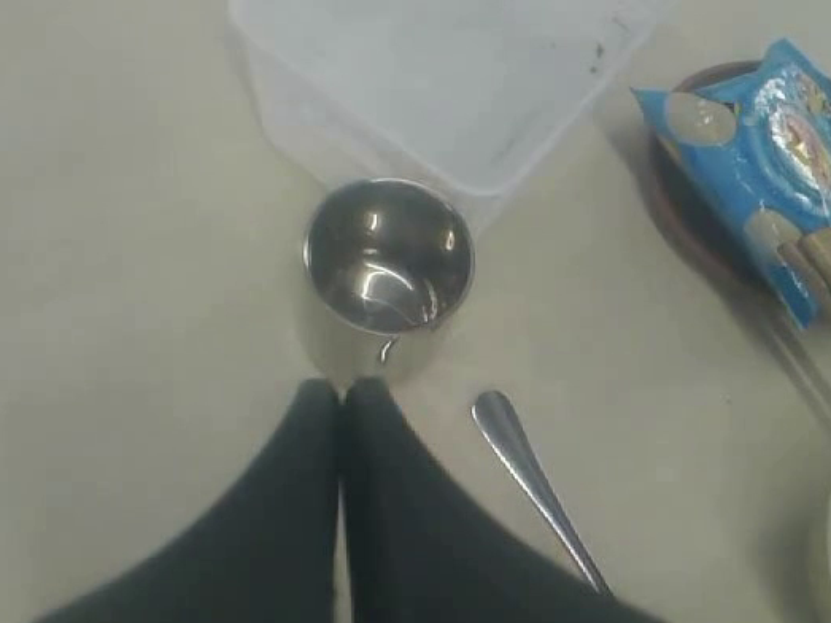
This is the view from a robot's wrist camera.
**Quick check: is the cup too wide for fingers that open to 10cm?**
No

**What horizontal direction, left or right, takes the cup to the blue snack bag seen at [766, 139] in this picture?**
right

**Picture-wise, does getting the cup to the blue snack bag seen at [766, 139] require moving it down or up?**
up

